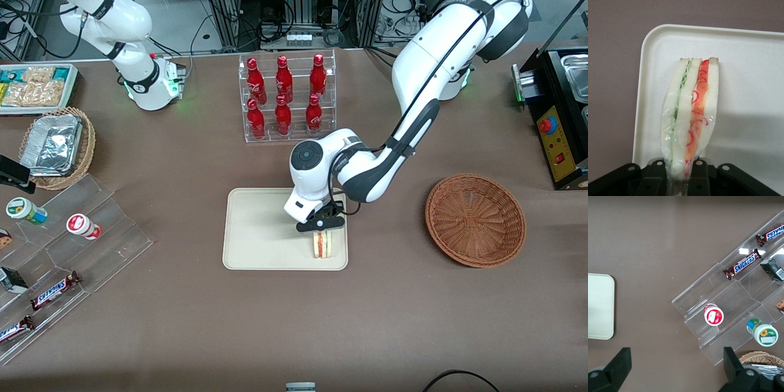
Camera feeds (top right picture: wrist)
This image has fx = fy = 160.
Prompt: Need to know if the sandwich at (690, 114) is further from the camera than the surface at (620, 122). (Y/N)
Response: N

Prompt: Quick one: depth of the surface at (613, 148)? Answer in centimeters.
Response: 23.6 cm

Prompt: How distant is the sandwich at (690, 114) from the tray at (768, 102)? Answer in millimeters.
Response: 110 mm

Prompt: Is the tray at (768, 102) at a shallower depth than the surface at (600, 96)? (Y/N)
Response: Y

